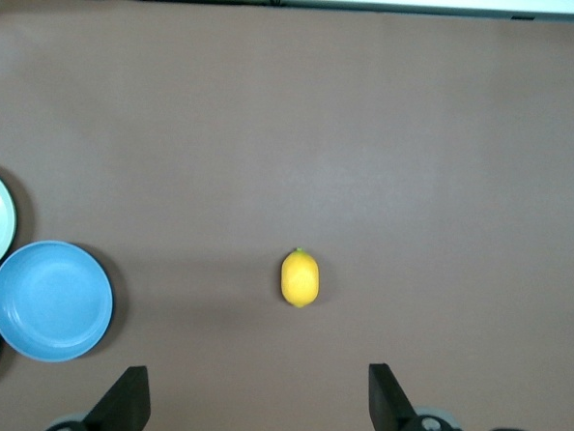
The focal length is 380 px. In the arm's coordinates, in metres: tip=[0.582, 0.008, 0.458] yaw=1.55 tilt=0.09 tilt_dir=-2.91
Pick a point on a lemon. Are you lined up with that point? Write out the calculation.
Lemon: pixel (300, 270)
Where the gripper would land: (281, 261)
Offset right in the image ≈ 0.028 m
Offset up in the image ≈ -0.007 m
Image right, in the arm's axes = (cos(yaw), sin(yaw)) = (cos(1.55), sin(1.55)) = (0.021, 1.000)
Image up, in the arm's axes = (-sin(yaw), cos(yaw)) = (-1.000, 0.021)
Move = offset right * image right + offset up * image up = 0.028 * (0.021, 1.000) + (-0.007) * (-1.000, 0.021) = (0.008, 0.028) m
Goal = tip + move = (0.582, 0.008) + (0.008, 0.028) = (0.590, 0.036) m
Distance to move = sqrt(0.008^2 + 0.028^2) = 0.029 m
Lined up (within 0.02 m)? 0.029 >= 0.02, so no
